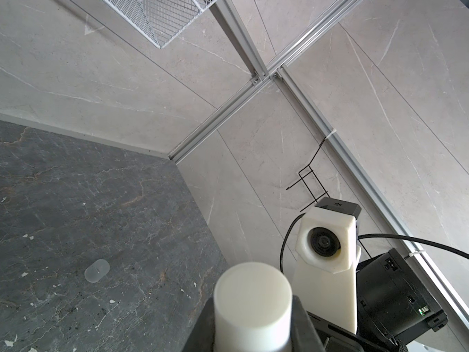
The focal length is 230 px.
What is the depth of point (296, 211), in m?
0.73
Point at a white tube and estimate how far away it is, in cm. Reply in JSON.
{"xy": [253, 290], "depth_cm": 6.8}
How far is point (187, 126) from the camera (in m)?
0.78
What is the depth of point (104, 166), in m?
0.53
